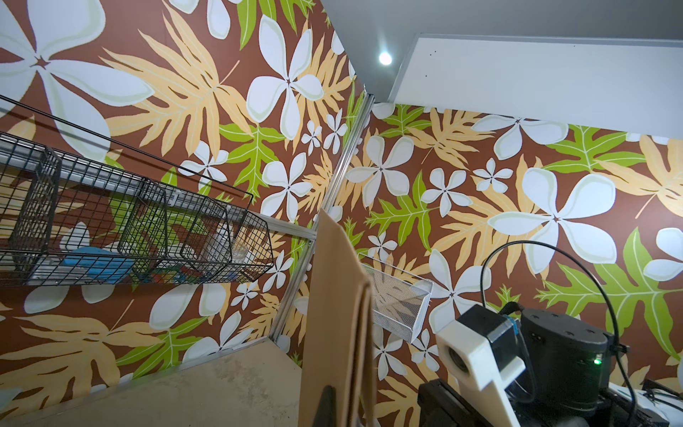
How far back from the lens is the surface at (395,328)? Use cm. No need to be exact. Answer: I'd say 60 centimeters.
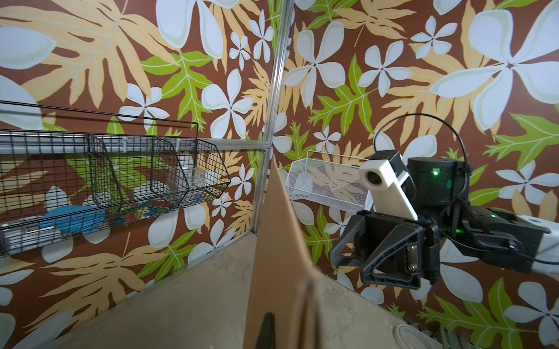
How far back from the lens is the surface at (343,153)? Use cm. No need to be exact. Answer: I'd say 68 centimeters.
